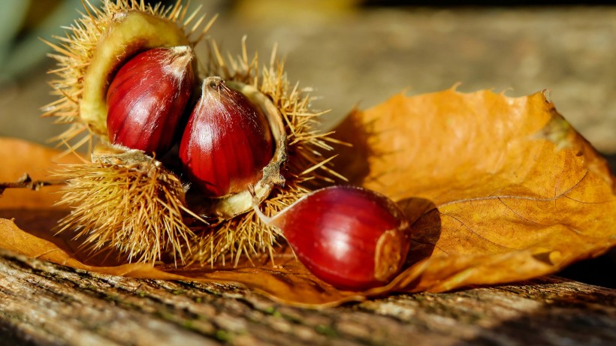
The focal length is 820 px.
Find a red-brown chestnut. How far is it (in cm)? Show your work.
Pixel: (346, 236)
Endpoints: (255, 209), (406, 252)
Apparent size = √((406 − 255)² + (252 − 209)²) = 157 px
Real size ≈ 3.5 cm
Distance from the camera = focal length × real size ÷ apparent size = 820 × 3.5 ÷ 157 = 18.3 cm
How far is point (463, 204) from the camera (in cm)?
20.8
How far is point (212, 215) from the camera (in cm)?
21.1
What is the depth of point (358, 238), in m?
0.180
